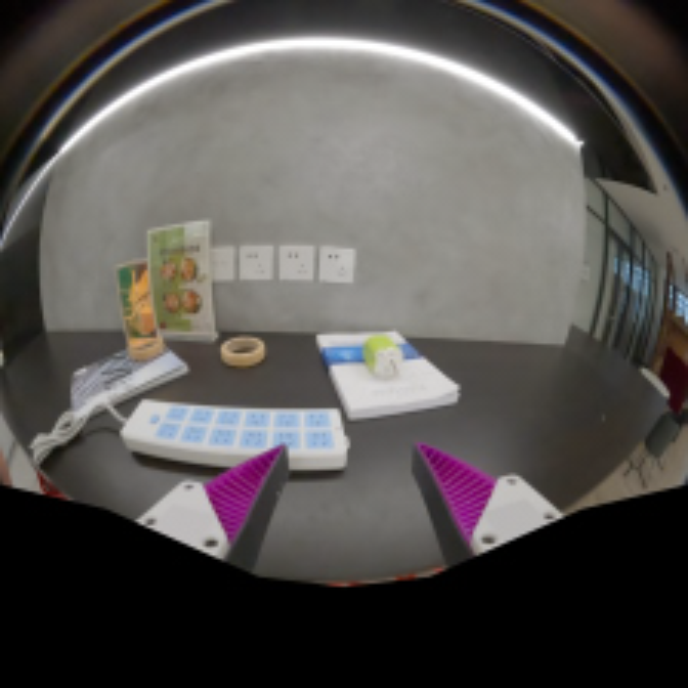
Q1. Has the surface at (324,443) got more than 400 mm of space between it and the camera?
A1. No

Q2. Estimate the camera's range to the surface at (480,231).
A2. 648 mm

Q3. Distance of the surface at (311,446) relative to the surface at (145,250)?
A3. 715 mm

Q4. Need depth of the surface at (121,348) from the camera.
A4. 547 mm

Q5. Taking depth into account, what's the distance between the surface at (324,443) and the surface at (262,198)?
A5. 575 mm

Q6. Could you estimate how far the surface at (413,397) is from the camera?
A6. 443 mm

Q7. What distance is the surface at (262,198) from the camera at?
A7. 573 mm

